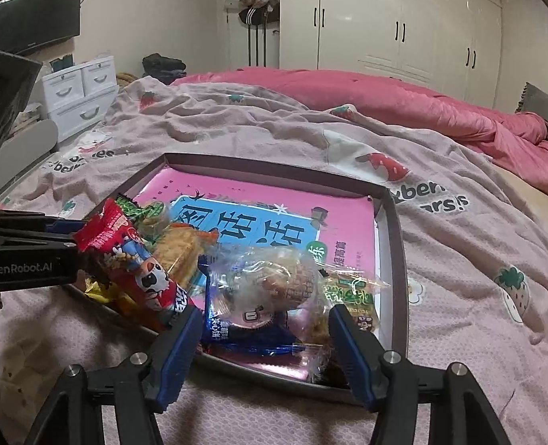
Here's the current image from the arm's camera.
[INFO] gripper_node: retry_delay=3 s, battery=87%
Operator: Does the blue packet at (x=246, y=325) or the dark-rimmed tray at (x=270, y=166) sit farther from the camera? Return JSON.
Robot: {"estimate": "dark-rimmed tray"}
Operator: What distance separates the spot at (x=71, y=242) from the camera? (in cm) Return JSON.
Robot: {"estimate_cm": 9.2}
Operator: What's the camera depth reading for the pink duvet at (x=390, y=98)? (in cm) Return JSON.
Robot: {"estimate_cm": 58.7}
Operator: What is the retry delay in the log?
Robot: 3 s
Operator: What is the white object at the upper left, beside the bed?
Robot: It is a small white unit with drawers.
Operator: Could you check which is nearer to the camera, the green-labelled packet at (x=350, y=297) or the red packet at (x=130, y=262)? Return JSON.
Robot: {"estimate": "red packet"}
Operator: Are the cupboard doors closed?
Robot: Yes, they're closed.
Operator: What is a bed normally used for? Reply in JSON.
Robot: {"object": "bed", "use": "sleeping or resting"}
